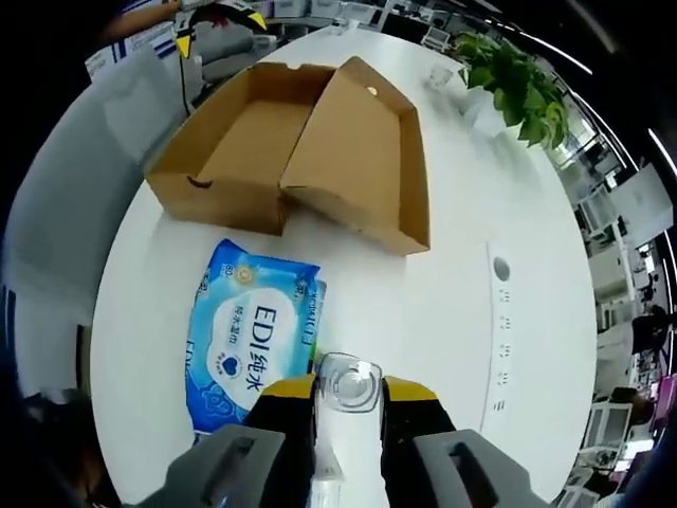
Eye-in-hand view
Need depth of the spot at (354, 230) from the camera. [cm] 26.4
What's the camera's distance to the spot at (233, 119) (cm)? 27.3
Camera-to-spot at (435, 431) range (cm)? 5.5
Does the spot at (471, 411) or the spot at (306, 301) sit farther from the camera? spot at (471, 411)
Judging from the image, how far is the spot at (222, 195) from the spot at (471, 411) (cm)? 38.0
